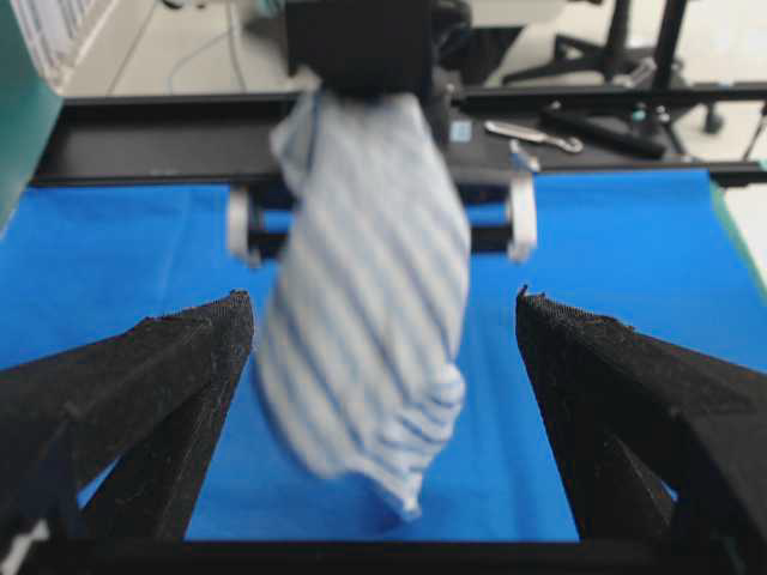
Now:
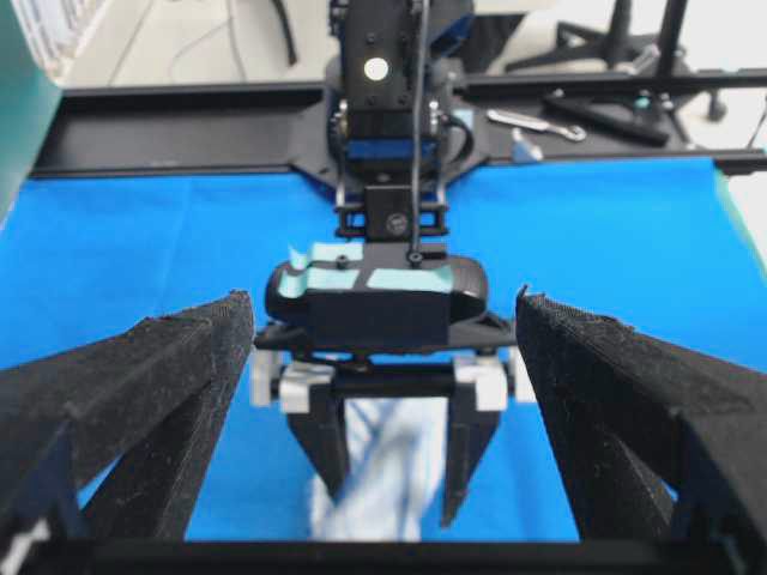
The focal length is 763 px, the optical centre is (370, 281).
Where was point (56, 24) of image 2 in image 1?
[57, 33]
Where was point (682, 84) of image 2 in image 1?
[678, 97]
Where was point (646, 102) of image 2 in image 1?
[643, 115]
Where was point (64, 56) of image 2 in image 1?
[64, 66]
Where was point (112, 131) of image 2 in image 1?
[112, 139]
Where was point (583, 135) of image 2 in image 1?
[580, 147]
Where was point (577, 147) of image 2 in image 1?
[574, 159]
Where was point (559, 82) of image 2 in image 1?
[556, 94]
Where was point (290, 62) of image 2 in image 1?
[290, 73]
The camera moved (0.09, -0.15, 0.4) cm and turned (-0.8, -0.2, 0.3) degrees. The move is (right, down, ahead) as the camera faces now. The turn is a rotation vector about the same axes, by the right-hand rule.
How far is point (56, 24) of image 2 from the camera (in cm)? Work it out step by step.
Match in image 1: (57, 33)
Lens distortion: small
With the camera's turn undone = (57, 33) rotated by (0.8, 0.2, -0.3) degrees = (57, 23)
Shift in x = 57 − 56 = 1 px, too small to triangulate
Depth ≈ 213.6 cm
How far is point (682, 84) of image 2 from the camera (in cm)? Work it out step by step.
Match in image 1: (678, 97)
Lens distortion: small
With the camera's turn undone = (678, 97) rotated by (0.8, 0.2, -0.3) degrees = (681, 84)
Shift in x = 681 − 682 = -1 px, too small to triangulate
Depth ≈ 87.4 cm
